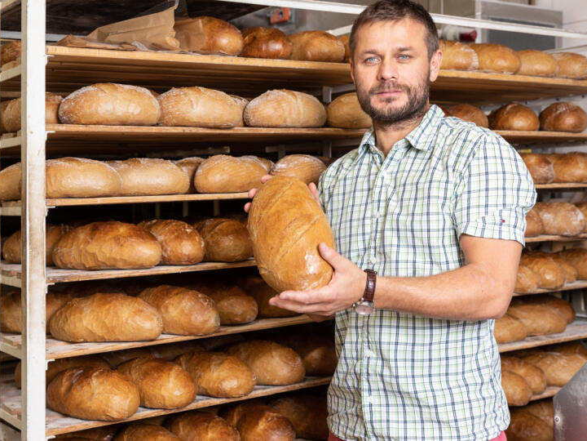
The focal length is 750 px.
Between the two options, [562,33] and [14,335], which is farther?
[562,33]

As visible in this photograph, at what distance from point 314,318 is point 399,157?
20.4 inches

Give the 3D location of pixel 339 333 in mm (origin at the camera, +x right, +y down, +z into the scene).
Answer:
(125, 306, 2022)

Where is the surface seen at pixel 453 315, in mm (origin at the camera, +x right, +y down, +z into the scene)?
(342, 203, 1595)

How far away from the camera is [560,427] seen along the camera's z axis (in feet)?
6.28

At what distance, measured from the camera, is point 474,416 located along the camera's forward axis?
181cm

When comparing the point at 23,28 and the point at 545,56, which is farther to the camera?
the point at 545,56

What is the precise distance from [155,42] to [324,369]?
144 centimetres

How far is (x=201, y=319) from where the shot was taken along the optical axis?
2.65m

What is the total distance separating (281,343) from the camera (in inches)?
123

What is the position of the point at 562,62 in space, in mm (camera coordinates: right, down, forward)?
(1375, -808, 3822)

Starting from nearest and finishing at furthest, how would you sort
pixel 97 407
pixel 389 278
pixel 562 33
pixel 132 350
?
pixel 389 278, pixel 97 407, pixel 132 350, pixel 562 33

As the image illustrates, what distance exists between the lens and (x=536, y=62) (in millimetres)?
3697

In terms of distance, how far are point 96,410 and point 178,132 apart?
97 cm

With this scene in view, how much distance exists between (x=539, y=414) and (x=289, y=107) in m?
1.98

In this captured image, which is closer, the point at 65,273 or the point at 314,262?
the point at 314,262

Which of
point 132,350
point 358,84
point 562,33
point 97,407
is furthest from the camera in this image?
point 562,33

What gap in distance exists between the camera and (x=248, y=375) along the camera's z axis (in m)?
2.76

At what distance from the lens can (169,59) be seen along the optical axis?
2496mm

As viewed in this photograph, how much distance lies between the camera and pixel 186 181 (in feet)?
9.16

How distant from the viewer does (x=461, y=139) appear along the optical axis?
5.99 ft

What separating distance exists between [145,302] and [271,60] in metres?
0.99

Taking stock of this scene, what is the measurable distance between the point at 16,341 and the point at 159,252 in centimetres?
55
